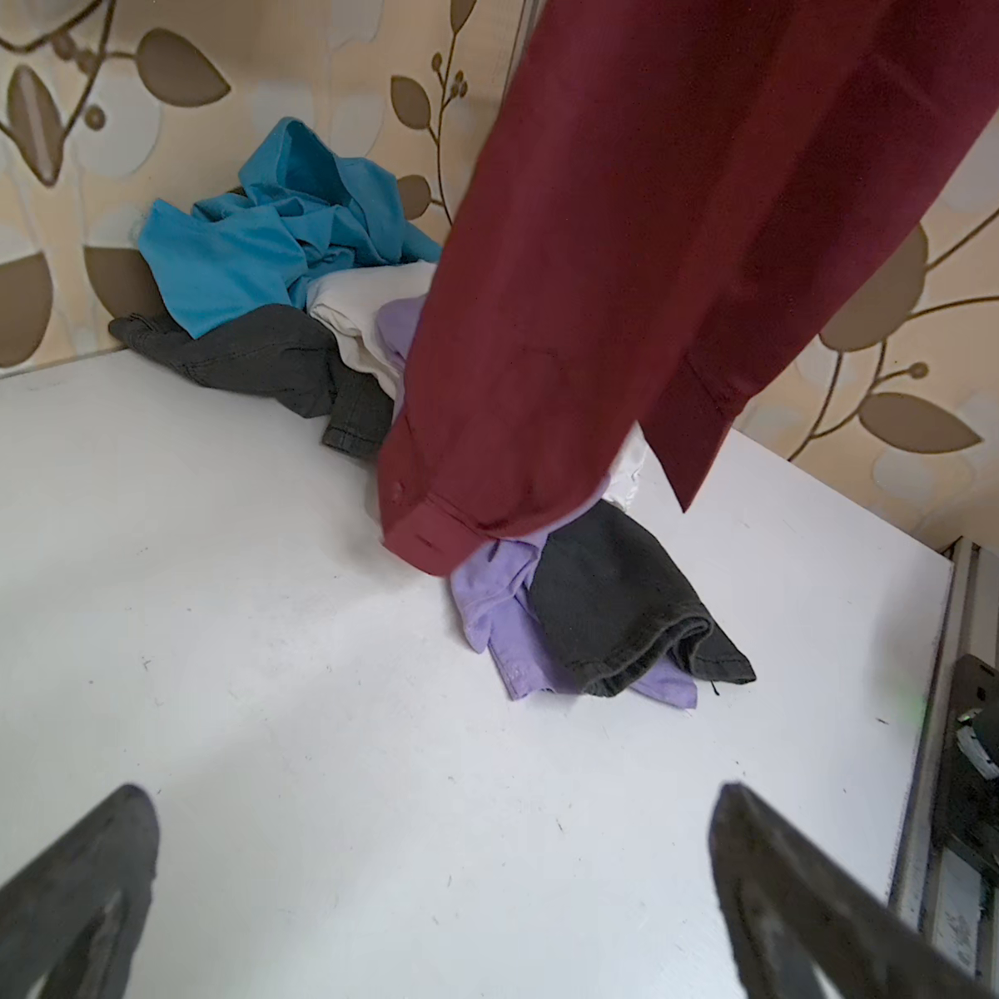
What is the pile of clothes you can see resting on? The pile of clothes is resting on a white tabletop.
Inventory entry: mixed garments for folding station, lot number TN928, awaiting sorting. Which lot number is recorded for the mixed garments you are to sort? The lot number recorded for the mixed garments is TN928.
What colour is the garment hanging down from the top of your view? It is dark red, a maroon or burgundy shade.
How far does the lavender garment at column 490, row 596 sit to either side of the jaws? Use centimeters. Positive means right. 4.3
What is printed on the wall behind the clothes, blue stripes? No, the wall has a pattern of brown leaves and branches on a beige background, not blue stripes.
